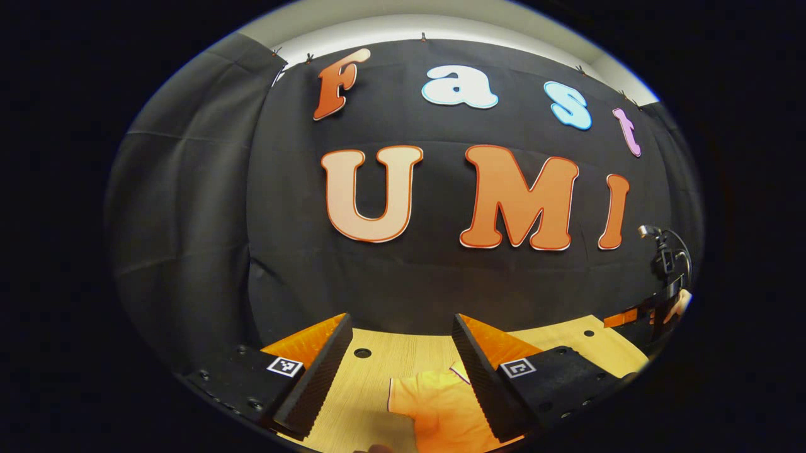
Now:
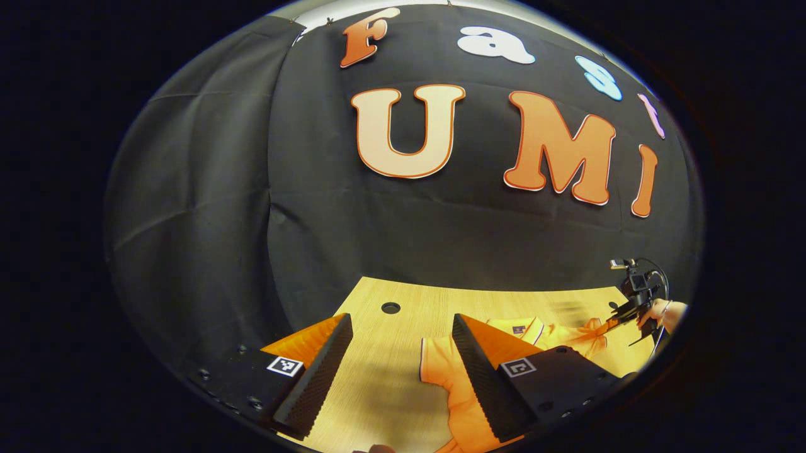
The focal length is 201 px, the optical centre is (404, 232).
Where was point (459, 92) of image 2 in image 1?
[418, 153]
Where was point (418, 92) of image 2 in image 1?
[380, 155]
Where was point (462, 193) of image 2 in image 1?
[422, 253]
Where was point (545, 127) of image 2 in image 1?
[501, 182]
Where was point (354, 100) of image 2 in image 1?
[323, 161]
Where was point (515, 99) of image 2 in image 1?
[471, 156]
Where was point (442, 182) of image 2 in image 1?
[403, 245]
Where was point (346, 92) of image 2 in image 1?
[317, 149]
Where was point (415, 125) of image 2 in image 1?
[378, 190]
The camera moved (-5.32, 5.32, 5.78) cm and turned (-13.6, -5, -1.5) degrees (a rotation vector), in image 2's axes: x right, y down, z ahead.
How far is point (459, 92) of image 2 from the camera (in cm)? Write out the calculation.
In image 1: (418, 153)
Lens distortion: too large to triangulate
Depth by eye ≈ 37.8 cm
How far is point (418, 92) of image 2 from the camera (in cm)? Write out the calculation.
In image 1: (380, 155)
Lens distortion: too large to triangulate
Depth by eye ≈ 40.8 cm
